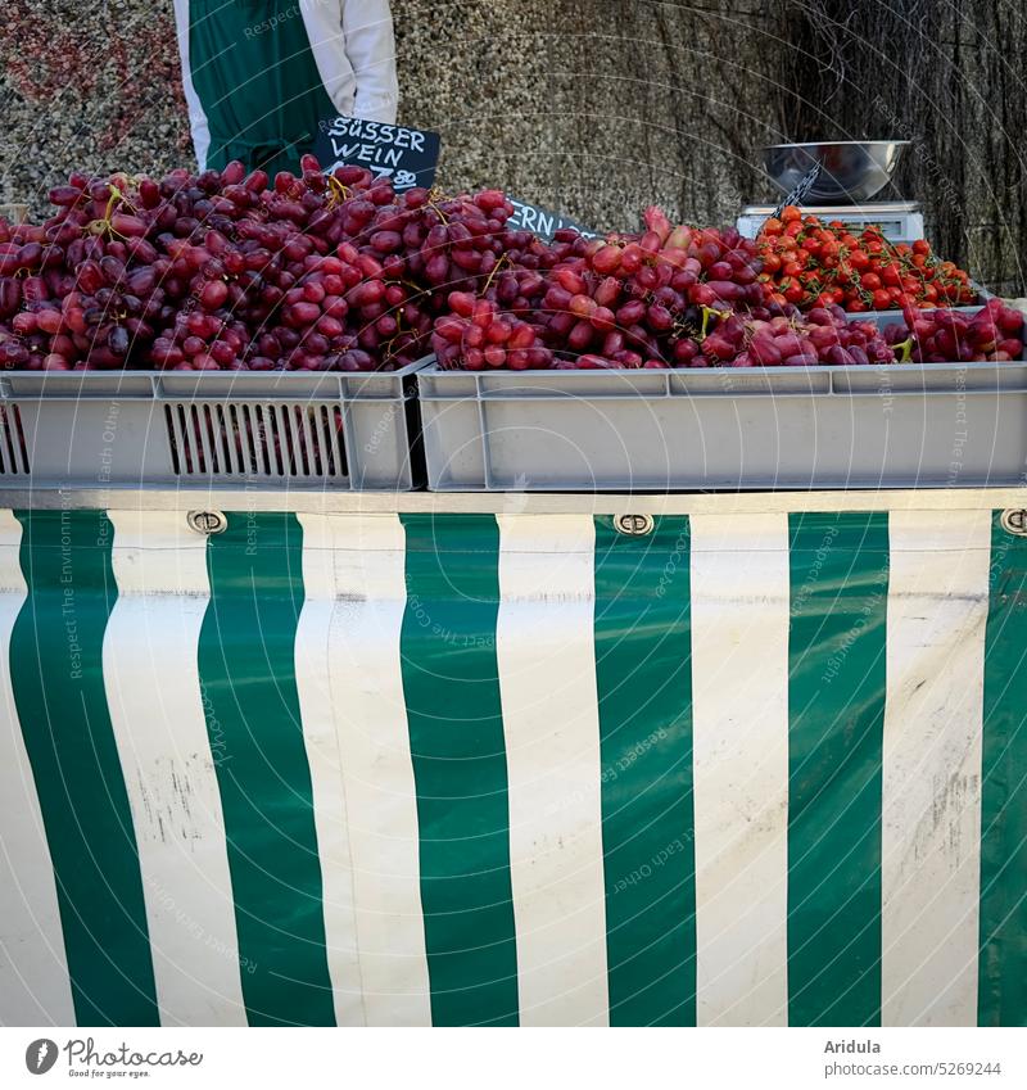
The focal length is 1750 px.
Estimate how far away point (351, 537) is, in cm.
172.3
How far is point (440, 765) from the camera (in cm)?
174.5
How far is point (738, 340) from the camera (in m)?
1.704
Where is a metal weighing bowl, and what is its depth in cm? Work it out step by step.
Position in the image: (837, 168)
Endpoints: (764, 168), (896, 164)
Apparent span = sqrt((896 - 764)**2 + (168 - 164)**2) = 132 px
Actual span ~ 22.7 cm
Distance from the camera = focal length * actual span / apparent span = 1750 * 22.7 / 132 = 300.9 cm
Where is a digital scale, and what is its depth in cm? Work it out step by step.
Position in the image: (851, 216)
Endpoints: (740, 216), (922, 218)
Apparent span = sqrt((922 - 740)**2 + (218 - 216)**2) = 182 px
Actual span ~ 30.5 cm
Distance from the camera = focal length * actual span / apparent span = 1750 * 30.5 / 182 = 293.3 cm
